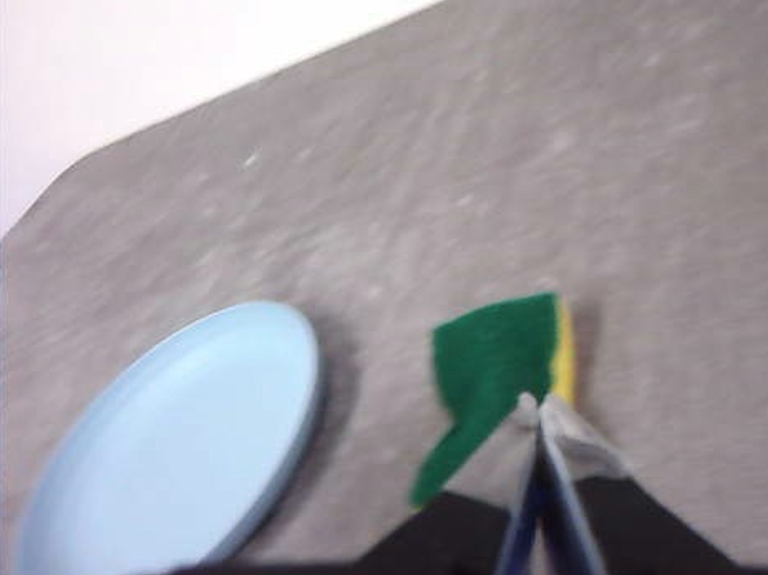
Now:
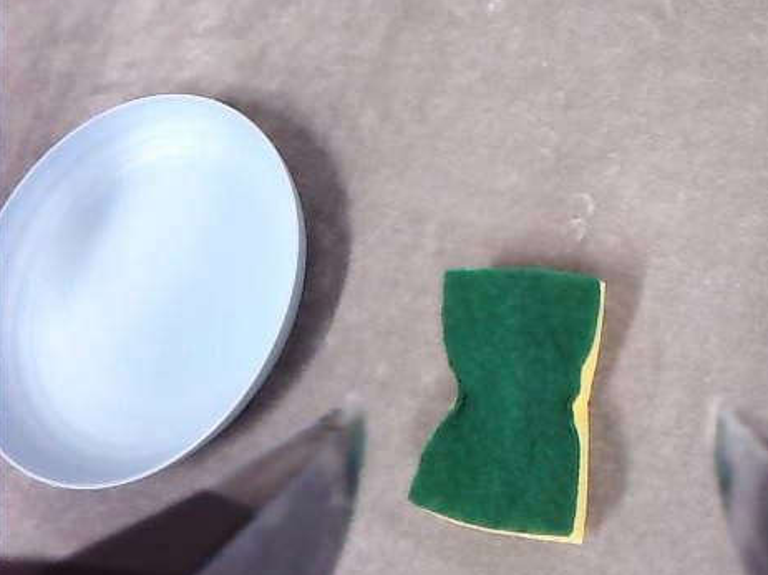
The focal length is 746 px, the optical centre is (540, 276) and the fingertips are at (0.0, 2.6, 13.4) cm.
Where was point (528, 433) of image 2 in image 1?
[507, 413]
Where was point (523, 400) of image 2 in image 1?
[503, 388]
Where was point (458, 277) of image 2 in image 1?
[443, 328]
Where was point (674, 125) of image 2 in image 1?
[604, 217]
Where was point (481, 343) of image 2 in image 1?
[463, 360]
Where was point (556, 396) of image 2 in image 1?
[532, 383]
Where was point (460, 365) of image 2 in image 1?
[446, 381]
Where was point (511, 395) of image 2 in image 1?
[490, 385]
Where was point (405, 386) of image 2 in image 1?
[407, 459]
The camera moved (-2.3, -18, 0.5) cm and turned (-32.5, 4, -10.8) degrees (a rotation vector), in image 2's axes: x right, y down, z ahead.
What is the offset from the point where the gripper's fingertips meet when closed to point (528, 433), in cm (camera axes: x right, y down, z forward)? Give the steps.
In image 1: (507, 413)
Lens distortion: small
With the camera's turn undone = (507, 413) rotated by (32.5, -4, 10.8) degrees = (465, -40)
Parallax in y = -40 − 433 = -473 px
Pixels from centre = -40 − 276 = -316 px
Depth = (focal length × move down − pixels from centre × move ahead) / parallax = (746 × (-18) − (-316) × 0.5) / (-473) = (-13428 − (-158)) / (-473) = -13270 / (-473) = 28.1 cm
Right of the camera = (x − centre x) × depth / focal length = (528 − 540) × 28.1 / 746 = -0.5 cm
Down from the camera = (y − centre y) × depth / focal length = (433 − 276) × 28.1 / 746 = 5.9 cm
Offset = (right, down, depth) − fingertips = (-0.5, 5.9, 28.1) − (0.0, 2.6, 13.4) = (-0.5, 3.3, 14.7) cm
If I closed now, would that point be between the fingertips? no
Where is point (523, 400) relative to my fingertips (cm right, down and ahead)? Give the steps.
In image 1: (503, 388)
Lens distortion: small
With the camera's turn undone = (503, 388) rotated by (32.5, -4, 10.8) degrees = (465, -70)
Parallax in y = -70 − 400 = -470 px
Pixels from centre = -70 − 276 = -346 px
Depth = (focal length × move down − pixels from centre × move ahead) / parallax = (746 × (-18) − (-346) × 0.5) / (-470) = (-13428 − (-173)) / (-470) = -13255 / (-470) = 28.2 cm
Right of the camera = (x − centre x) × depth / focal length = (523 − 540) × 28.2 / 746 = -0.6 cm
Down from the camera = (y − centre y) × depth / focal length = (400 − 276) × 28.2 / 746 = 4.7 cm
Offset = (right, down, depth) − fingertips = (-0.6, 4.7, 28.2) − (0.0, 2.6, 13.4) = (-0.6, 2.1, 14.8) cm
If I closed now, would that point be between the fingertips? no
